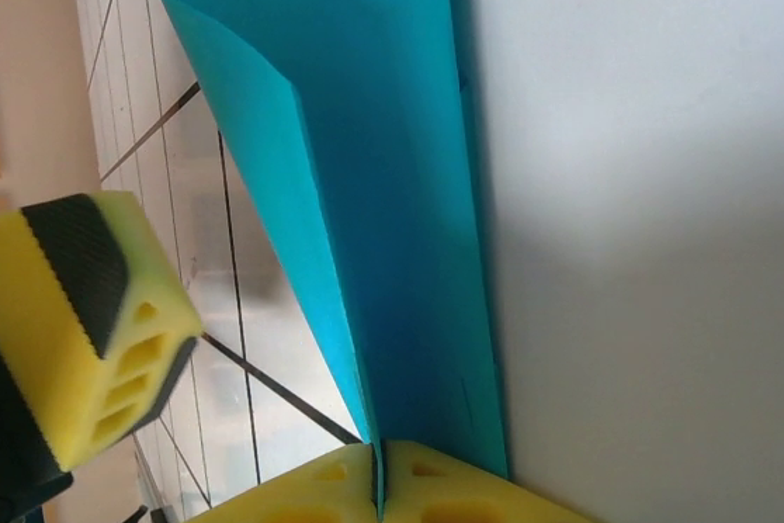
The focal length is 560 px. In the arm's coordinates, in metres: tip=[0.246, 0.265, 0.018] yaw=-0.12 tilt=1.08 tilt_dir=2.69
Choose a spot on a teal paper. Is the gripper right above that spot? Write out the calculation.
Teal paper: at (315, 27)
Spot straight below the gripper: (431, 457)
Offset right in the picture ≈ -0.007 m
Offset up in the picture ≈ 0.072 m
Picture right, in the arm's axes = (cos(yaw), sin(yaw)) = (cos(-0.12), sin(-0.12)) = (0.993, -0.120)
Picture up, in the arm's axes = (-sin(yaw), cos(yaw)) = (0.120, 0.993)
Move = offset right × picture right + offset up × picture up = -0.007 × (0.993, -0.120) + 0.072 × (0.120, 0.993) = (0.002, 0.072) m
Target = tip + move = (0.246, 0.265) + (0.002, 0.072) = (0.248, 0.337) m
Distance to move = √(0.002² + 0.072²) = 0.072 m
Lined up (within 0.02 m)? 0.072 ≥ 0.02, so no
